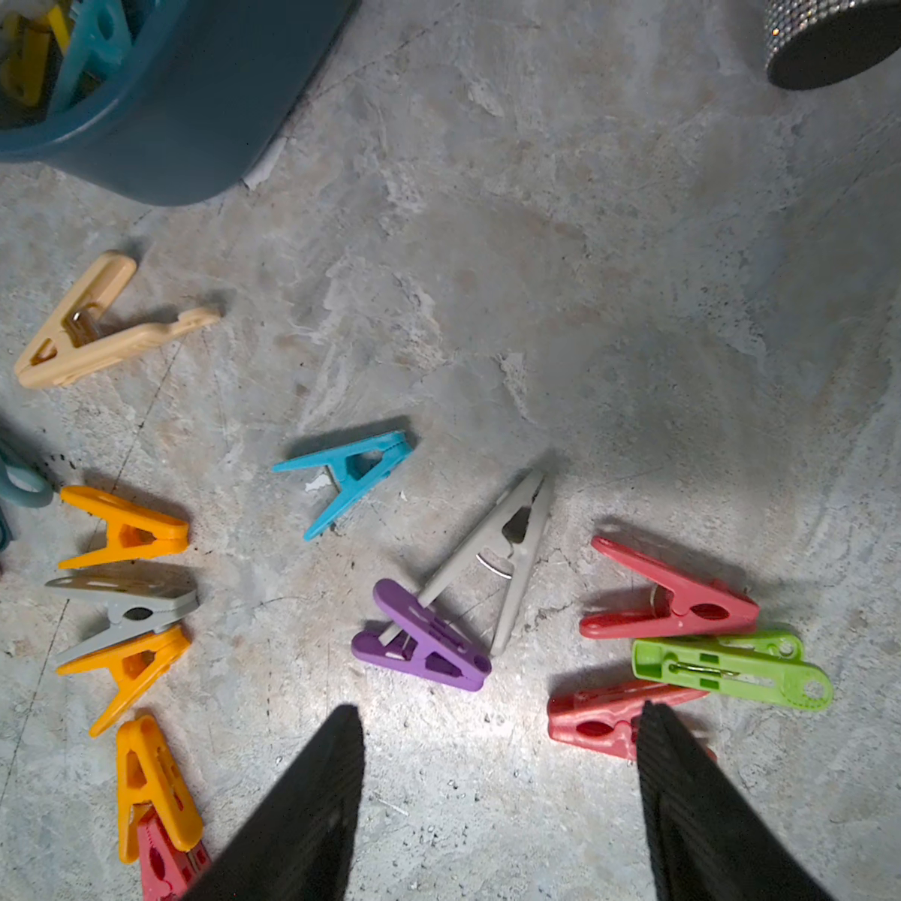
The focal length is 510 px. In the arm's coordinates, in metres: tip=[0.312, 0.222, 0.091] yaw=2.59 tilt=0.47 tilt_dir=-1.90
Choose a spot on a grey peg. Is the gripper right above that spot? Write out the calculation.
Grey peg: at (498, 545)
Going straight down, the gripper lands at: (512, 608)
Error right in the picture ≈ -0.004 m
Error up in the picture ≈ 0.020 m
Picture right, in the arm's axes = (cos(yaw), sin(yaw)) = (cos(2.59), sin(2.59)) = (-0.852, 0.524)
Picture up, in the arm's axes = (-sin(yaw), cos(yaw)) = (-0.524, -0.852)
Move = error right · picture right + error up · picture up = -0.004 · (-0.852, 0.524) + 0.020 · (-0.524, -0.852) = (-0.007, -0.019) m
Goal = tip + move = (0.312, 0.222) + (-0.007, -0.019) = (0.305, 0.203) m
Length of the move = √((-0.007)² + (-0.019)²) = 0.02025 m
Lined up (within 0.02 m)? 0.02025 ≥ 0.02, so no
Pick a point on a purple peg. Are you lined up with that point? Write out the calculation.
Purple peg: at (425, 643)
Going straight down, the gripper lands at: (512, 608)
Error right in the picture ≈ -0.029 m
Error up in the picture ≈ -0.012 m
Picture right, in the arm's axes = (cos(yaw), sin(yaw)) = (cos(2.59), sin(2.59)) = (-0.852, 0.524)
Picture up, in the arm's axes = (-sin(yaw), cos(yaw)) = (-0.524, -0.852)
Move = error right · picture right + error up · picture up = -0.029 · (-0.852, 0.524) + (-0.012) · (-0.524, -0.852) = (0.031, -0.005) m
Goal = tip + move = (0.312, 0.222) + (0.031, -0.005) = (0.343, 0.217) m
Length of the move = √(0.031² + (-0.005)²) = 0.031 m
Lined up (within 0.02 m)? 0.031 ≥ 0.02, so no
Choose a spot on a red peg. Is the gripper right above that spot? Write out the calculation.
Red peg: at (599, 714)
Going straight down, the gripper lands at: (512, 608)
Error right in the picture ≈ 0.029 m
Error up in the picture ≈ -0.032 m
Picture right, in the arm's axes = (cos(yaw), sin(yaw)) = (cos(2.59), sin(2.59)) = (-0.852, 0.524)
Picture up, in the arm's axes = (-sin(yaw), cos(yaw)) = (-0.524, -0.852)
Move = error right · picture right + error up · picture up = 0.029 · (-0.852, 0.524) + (-0.032) · (-0.524, -0.852) = (-0.008, 0.042) m
Goal = tip + move = (0.312, 0.222) + (-0.008, 0.042) = (0.304, 0.264) m
Length of the move = √((-0.008)² + 0.042²) = 0.043 m
Lined up (within 0.02 m)? 0.043 ≥ 0.02, so no
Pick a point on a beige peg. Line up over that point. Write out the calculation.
Beige peg: at (72, 361)
Going straight down, the gripper lands at: (512, 608)
Error right in the picture ≈ -0.157 m
Error up in the picture ≈ 0.077 m
Picture right, in the arm's axes = (cos(yaw), sin(yaw)) = (cos(2.59), sin(2.59)) = (-0.852, 0.524)
Picture up, in the arm's axes = (-sin(yaw), cos(yaw)) = (-0.524, -0.852)
Move = error right · picture right + error up · picture up = -0.157 · (-0.852, 0.524) + 0.077 · (-0.524, -0.852) = (0.093, -0.148) m
Goal = tip + move = (0.312, 0.222) + (0.093, -0.148) = (0.405, 0.074) m
Length of the move = √(0.093² + (-0.148)²) = 0.175 m
Lined up to begin with (within 0.02 m)? 0.175 ≥ 0.02, so no
